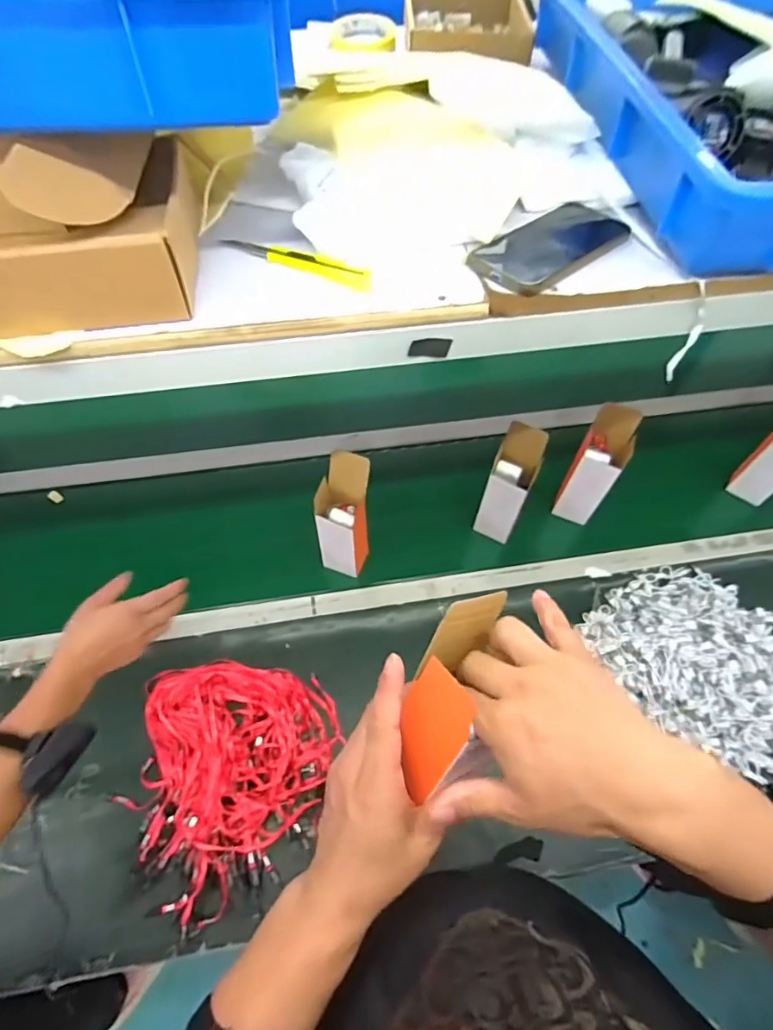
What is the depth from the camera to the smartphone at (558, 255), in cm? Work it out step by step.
Edges: (485, 280), (615, 216)
Actual span across the line of sight: about 13.5 cm
Span in pixels = sqrt((615 - 485)^2 + (280 - 216)^2) = 145 px
Focal length: about 520 px
Distance = focal length * actual span / span in pixels = 520 * 13.5 / 145 = 48.4 cm
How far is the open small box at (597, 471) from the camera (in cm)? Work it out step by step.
Edges: (628, 406), (570, 522)
Actual span across the line of sight: about 22.4 cm
Span in pixels = sqrt((628 - 570)^2 + (522 - 406)^2) = 130 px
Distance = focal length * actual span / span in pixels = 520 * 22.4 / 130 = 89.6 cm
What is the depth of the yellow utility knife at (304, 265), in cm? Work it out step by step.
Edges: (222, 241), (371, 290)
Actual span across the line of sight: about 14.1 cm
Span in pixels = sqrt((371 - 222)^2 + (290 - 241)^2) = 157 px
Distance = focal length * actual span / span in pixels = 520 * 14.1 / 157 = 46.7 cm
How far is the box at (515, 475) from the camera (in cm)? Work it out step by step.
Edges: (532, 426), (485, 537)
Actual span across the line of sight: about 19.8 cm
Span in pixels = sqrt((532 - 485)^2 + (537 - 426)^2) = 121 px
Distance = focal length * actual span / span in pixels = 520 * 19.8 / 121 = 85.1 cm
